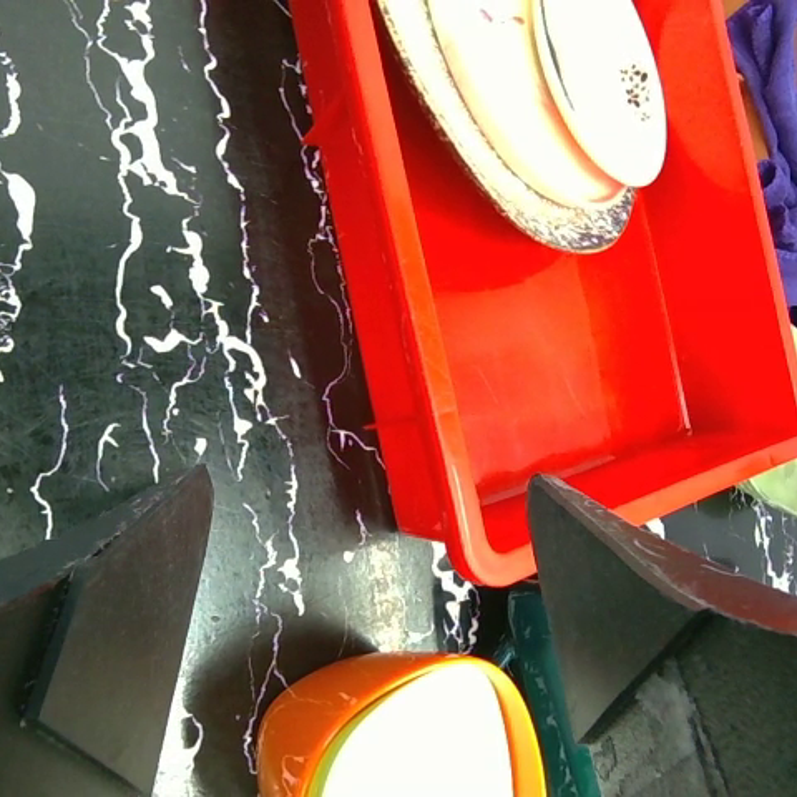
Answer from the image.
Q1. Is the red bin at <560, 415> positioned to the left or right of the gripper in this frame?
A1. right

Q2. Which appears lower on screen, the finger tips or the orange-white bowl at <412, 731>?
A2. the orange-white bowl at <412, 731>

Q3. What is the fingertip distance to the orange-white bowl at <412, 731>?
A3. ~138 millimetres

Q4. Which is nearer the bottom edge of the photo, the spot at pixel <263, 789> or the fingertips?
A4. the spot at pixel <263, 789>

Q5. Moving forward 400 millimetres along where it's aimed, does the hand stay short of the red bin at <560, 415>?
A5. no

